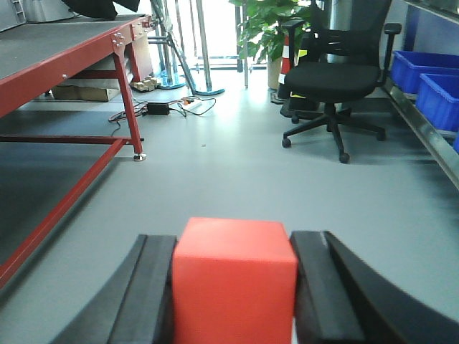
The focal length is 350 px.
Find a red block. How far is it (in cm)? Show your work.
Location: (234, 265)
Edge pixels: (172, 280), (295, 280)
Apparent size = 295 - 172 = 123 px
True size ≈ 3.1 cm
Depth = focal length × true size / apparent size = 350 × 3.1 / 123 = 8.8 cm
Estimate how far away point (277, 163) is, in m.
2.073
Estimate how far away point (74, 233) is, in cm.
165.3
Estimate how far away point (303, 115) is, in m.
2.527
